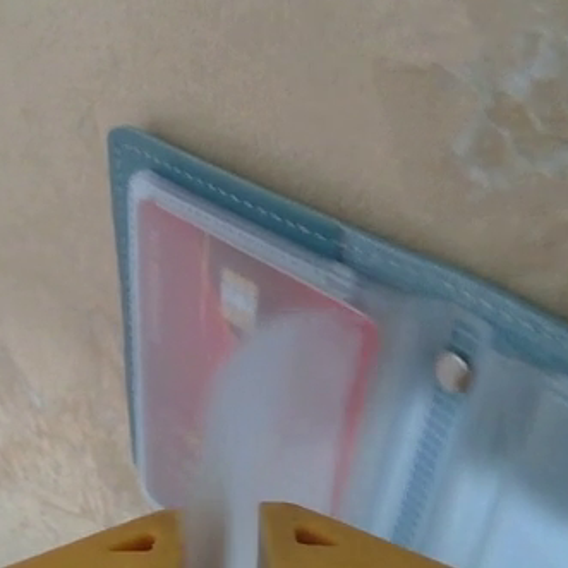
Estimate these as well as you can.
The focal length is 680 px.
<question>What's the forward offset of the red credit card from the fingertips along the tool axis? Answer in mm. No need to be exact.</question>
<answer>54 millimetres forward.</answer>
<question>The red credit card: does the gripper go up or down in its camera picture to point straight at it?</question>
<answer>I'd say up.</answer>
